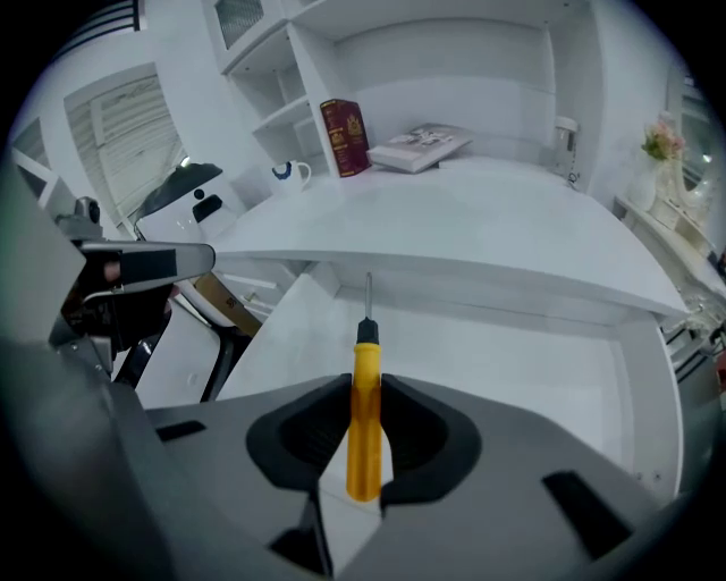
Check whether the distance from the camera to the screwdriver at (x=363, y=437) is below 2 in. Answer yes or no.
No
What's the z-distance of the open drawer at (x=511, y=364) from the camera? Give it in inches.
About 6 in
At what distance from the camera does the spot at pixel (x=303, y=207) appear? Give it in inches.
About 13 in
farther from camera: the spot at pixel (x=487, y=146) or the spot at pixel (x=405, y=311)?
The spot at pixel (x=487, y=146)
